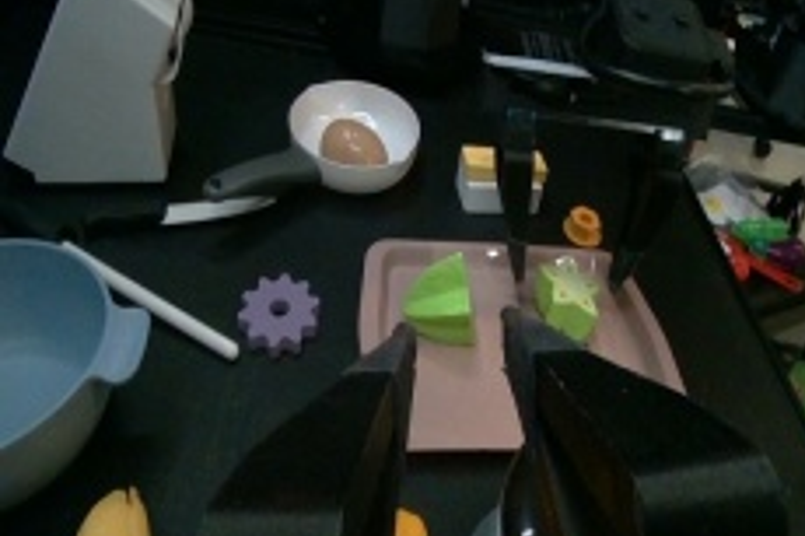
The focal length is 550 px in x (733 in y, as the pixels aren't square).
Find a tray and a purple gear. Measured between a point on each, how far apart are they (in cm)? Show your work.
Tray: pixel (463, 394), depth ≈ 35.8 cm
Purple gear: pixel (274, 317), depth ≈ 36.2 cm
Difference in the image plane ≈ 13.0 cm
Depth difference = 36.2 - 35.8 = 0.4 cm
Straight-line distance = sqrt(difference in the image plane^2 + depth difference^2) = sqrt(13.0^2 + 0.4^2) = 13.0 cm
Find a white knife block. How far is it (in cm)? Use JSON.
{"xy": [99, 103], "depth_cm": 39.3}
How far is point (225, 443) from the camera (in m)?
0.310
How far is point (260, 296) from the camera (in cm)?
37.2
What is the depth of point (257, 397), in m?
0.332
